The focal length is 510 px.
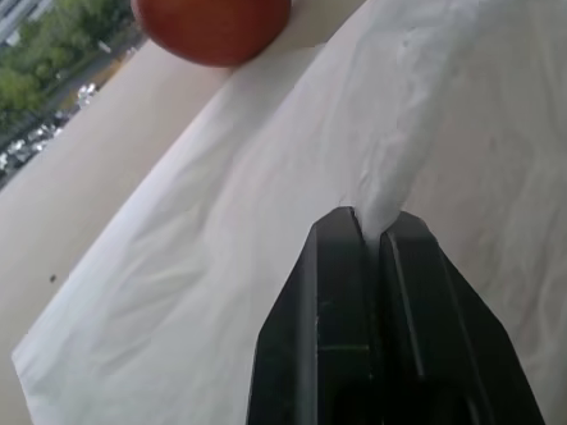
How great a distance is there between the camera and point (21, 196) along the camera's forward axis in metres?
0.49

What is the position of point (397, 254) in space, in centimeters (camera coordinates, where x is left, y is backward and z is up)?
(-1.6, -7.2, -0.6)

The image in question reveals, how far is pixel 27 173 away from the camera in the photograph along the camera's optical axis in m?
0.52

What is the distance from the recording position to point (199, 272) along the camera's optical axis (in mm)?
191

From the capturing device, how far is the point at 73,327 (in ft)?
0.71

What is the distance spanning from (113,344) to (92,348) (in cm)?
1.1

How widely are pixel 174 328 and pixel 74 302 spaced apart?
0.241ft

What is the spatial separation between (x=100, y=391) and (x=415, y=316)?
0.15 m

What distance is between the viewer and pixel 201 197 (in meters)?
0.22

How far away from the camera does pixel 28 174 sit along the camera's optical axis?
51.7cm

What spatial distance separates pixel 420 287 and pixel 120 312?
0.16 metres

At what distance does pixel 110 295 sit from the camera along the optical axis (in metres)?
0.21

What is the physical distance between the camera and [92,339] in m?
0.20

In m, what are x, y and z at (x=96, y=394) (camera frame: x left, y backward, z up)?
(0.065, -0.182, -0.063)

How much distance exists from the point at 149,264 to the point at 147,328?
0.03 m

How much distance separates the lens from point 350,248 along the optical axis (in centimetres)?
7.4

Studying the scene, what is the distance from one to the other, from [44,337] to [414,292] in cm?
21.5

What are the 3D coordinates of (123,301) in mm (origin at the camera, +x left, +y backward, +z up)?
(63, -207, -35)
